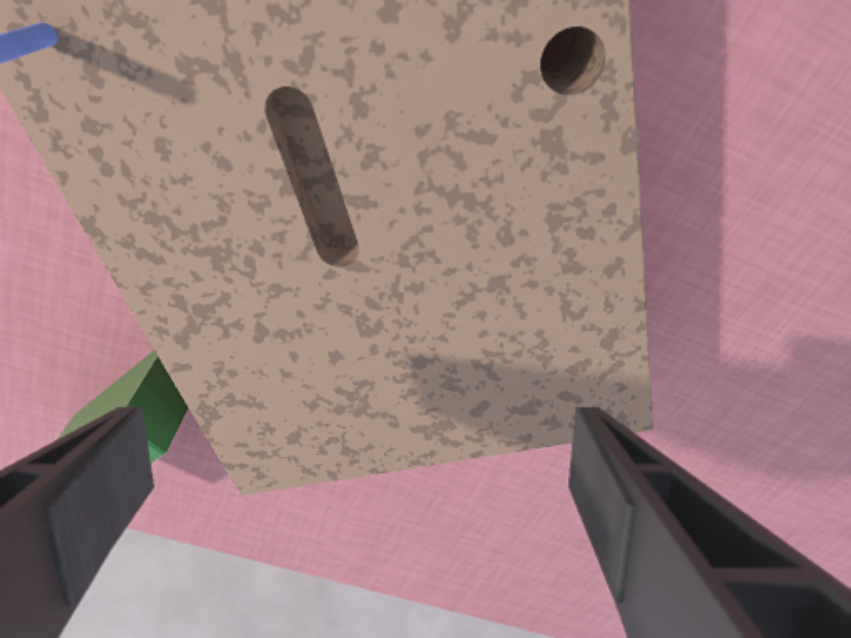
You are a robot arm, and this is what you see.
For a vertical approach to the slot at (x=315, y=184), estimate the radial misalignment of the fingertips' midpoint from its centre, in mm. 35
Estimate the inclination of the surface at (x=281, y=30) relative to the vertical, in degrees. 90
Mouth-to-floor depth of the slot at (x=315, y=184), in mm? 10
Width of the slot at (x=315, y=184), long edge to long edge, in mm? 11
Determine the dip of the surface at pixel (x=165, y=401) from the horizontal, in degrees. 90
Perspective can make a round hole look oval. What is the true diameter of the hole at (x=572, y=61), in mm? 13
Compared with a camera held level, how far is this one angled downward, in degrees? 57
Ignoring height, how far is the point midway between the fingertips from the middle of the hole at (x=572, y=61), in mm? 72
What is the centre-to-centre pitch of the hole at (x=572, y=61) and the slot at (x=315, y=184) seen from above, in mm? 62
